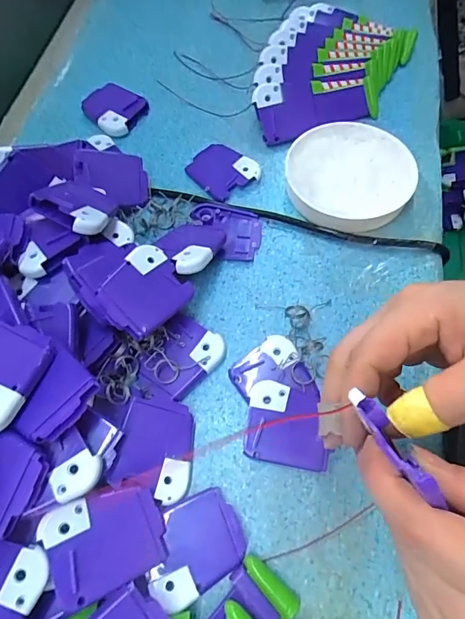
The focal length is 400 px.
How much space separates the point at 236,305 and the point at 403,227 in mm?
156

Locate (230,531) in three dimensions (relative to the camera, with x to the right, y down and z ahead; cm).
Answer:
(-0.1, 13.7, 24.8)

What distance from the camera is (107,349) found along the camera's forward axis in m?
0.28

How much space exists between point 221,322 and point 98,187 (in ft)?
0.51

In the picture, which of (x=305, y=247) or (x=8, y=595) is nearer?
(x=8, y=595)

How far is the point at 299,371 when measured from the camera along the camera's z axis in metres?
0.29

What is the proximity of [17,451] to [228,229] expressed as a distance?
8.90 inches

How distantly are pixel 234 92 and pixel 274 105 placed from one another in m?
0.07

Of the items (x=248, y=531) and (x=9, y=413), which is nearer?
(x=9, y=413)

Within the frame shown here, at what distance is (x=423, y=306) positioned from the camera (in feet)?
0.62

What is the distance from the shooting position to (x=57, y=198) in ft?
0.94

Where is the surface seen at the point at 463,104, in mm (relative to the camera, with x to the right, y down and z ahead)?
(403, -358, 699)

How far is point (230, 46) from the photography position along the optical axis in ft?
1.46

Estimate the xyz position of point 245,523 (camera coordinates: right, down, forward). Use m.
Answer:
(0.009, 0.137, 0.257)

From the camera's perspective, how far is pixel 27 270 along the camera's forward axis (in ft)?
0.92

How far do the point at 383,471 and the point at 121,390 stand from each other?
0.18 m

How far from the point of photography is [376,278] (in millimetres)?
322

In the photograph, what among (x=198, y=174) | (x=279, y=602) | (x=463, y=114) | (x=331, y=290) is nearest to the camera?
(x=279, y=602)

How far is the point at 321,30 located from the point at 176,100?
0.523 ft

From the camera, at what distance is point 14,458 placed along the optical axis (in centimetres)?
21.4

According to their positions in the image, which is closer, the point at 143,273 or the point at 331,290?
the point at 143,273

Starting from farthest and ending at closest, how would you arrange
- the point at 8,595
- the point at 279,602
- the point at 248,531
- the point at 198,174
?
the point at 198,174
the point at 248,531
the point at 279,602
the point at 8,595

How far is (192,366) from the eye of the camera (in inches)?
11.37
